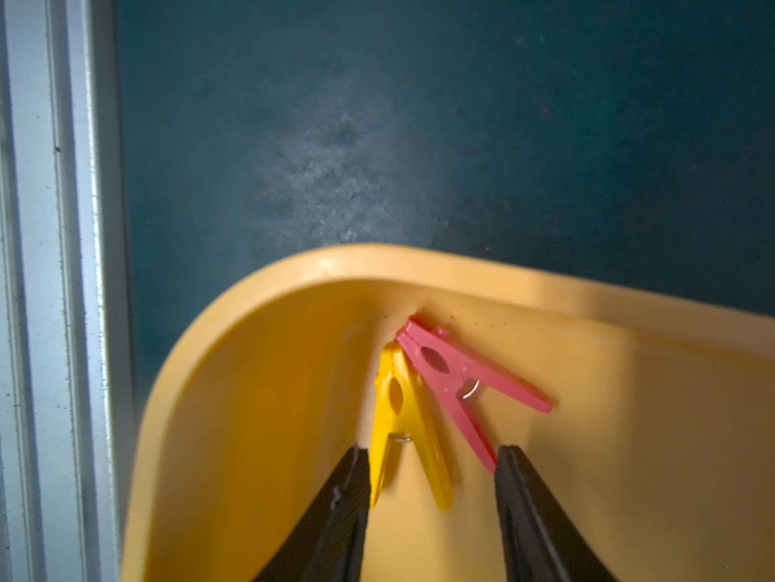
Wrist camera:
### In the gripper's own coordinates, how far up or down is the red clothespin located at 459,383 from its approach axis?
up: 0.3cm

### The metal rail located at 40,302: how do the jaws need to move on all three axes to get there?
left: 17.6cm; up: 1.6cm; forward: 6.6cm

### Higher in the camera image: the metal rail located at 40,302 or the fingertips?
the metal rail located at 40,302

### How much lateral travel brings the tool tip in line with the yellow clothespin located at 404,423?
left: 1.0cm

